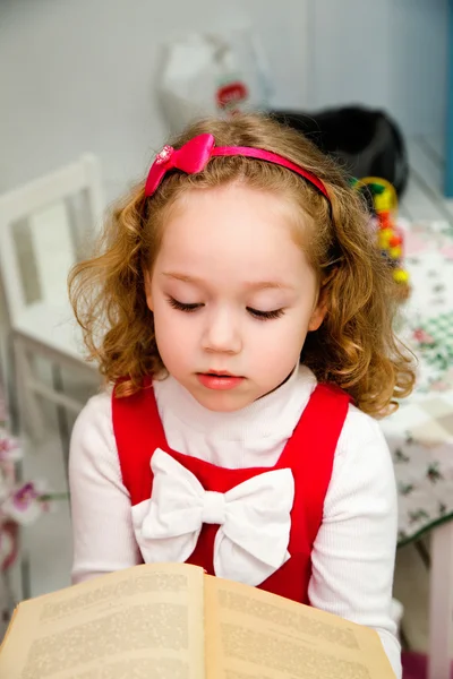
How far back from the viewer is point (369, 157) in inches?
105

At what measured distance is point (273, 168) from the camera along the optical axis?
2.64ft

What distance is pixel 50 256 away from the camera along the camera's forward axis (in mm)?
1895

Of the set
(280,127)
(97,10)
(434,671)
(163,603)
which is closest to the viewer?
(163,603)

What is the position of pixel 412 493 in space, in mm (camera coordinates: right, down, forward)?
(269, 223, 1155)

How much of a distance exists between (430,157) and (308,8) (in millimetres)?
783

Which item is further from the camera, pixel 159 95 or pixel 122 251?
pixel 159 95

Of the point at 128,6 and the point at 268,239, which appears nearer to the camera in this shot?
the point at 268,239

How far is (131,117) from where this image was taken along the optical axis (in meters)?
2.78

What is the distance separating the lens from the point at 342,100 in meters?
3.25

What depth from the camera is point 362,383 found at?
3.13 feet

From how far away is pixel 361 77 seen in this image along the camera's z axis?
10.5 ft

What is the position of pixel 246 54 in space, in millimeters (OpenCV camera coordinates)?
(72, -1028, 2891)

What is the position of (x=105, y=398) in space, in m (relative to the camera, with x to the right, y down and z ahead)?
(-0.14, 0.07, 0.95)

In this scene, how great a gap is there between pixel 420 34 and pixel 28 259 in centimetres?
183

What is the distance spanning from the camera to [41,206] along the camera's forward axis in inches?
70.3

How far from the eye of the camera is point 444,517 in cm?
115

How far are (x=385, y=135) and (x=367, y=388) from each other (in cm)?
196

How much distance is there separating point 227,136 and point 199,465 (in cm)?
36

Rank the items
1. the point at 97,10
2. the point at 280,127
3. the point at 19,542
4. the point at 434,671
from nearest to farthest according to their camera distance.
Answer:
the point at 280,127
the point at 434,671
the point at 19,542
the point at 97,10

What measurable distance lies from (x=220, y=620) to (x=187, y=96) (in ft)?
7.60

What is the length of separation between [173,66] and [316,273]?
82.4 inches

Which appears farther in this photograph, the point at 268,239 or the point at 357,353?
the point at 357,353
